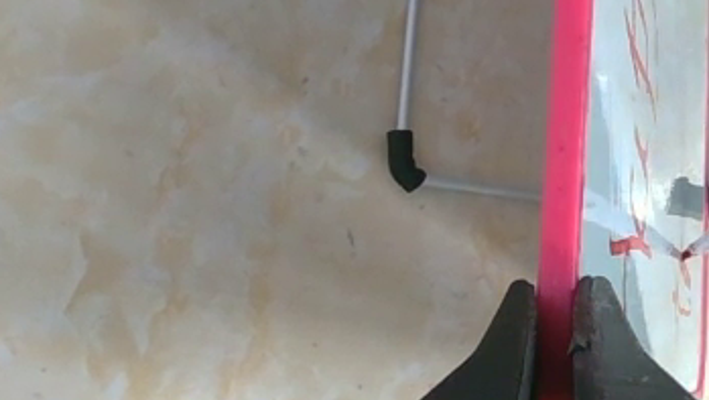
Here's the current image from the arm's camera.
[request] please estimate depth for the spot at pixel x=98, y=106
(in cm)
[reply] Approx. 33.4cm.
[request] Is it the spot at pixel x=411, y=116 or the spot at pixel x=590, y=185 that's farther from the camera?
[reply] The spot at pixel x=411, y=116.
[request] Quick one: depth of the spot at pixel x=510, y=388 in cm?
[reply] Approx. 9.6cm.
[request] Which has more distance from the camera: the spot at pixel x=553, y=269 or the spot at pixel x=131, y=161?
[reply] The spot at pixel x=131, y=161.
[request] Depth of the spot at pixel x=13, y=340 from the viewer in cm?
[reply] Approx. 31.6cm.
